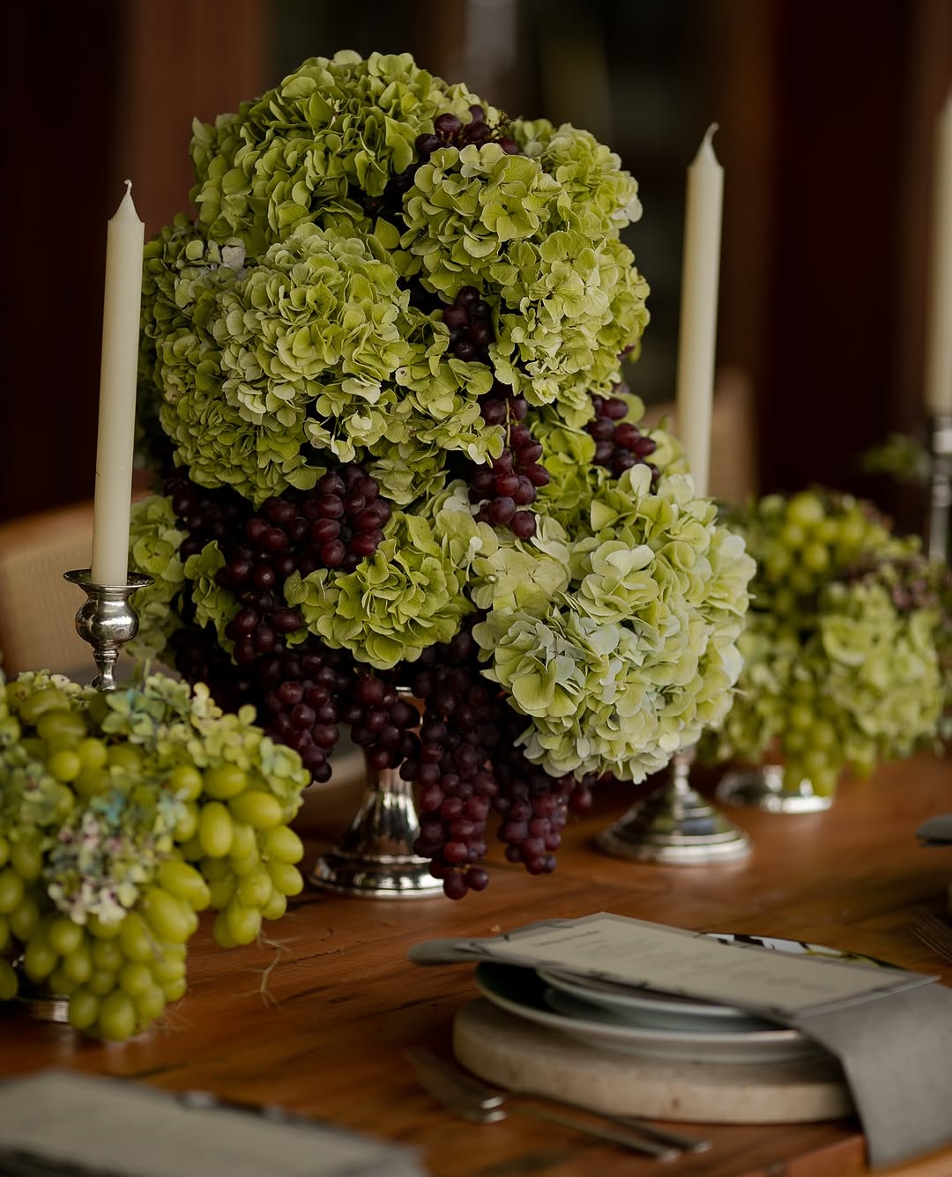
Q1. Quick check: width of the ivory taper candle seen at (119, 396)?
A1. Roughly 0.02 m.

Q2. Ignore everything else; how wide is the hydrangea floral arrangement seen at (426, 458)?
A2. Roughly 0.34 m.

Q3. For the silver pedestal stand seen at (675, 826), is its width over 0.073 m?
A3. Yep.

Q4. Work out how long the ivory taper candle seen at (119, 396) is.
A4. Roughly 0.25 m.

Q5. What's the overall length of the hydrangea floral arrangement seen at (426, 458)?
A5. Roughly 0.54 m.

